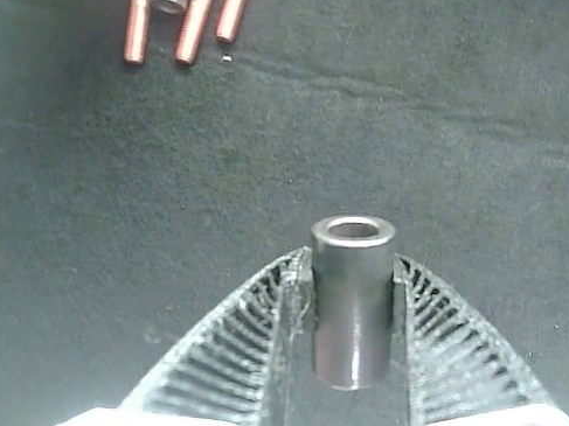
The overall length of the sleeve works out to 4 cm.
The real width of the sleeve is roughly 2 cm.
